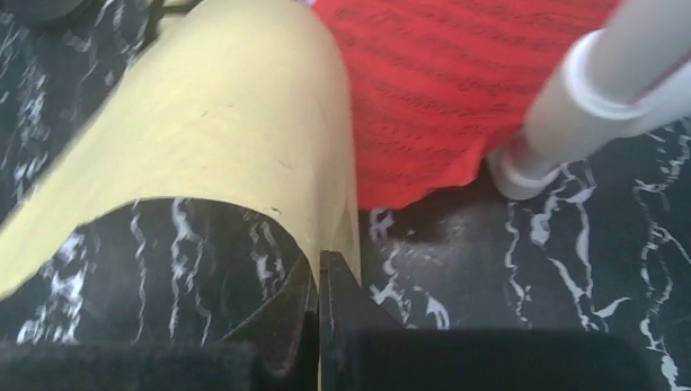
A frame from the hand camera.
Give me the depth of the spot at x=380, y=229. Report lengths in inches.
13.6 in.

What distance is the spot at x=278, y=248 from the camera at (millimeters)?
I'd say 355 mm.

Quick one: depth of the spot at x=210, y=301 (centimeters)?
35.4 cm, roughly.

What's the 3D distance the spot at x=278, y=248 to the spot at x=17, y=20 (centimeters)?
Around 32.7 cm, point to point.

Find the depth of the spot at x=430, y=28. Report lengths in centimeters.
Roughly 33.4 cm from the viewpoint.

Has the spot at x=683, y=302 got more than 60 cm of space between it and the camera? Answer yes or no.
no

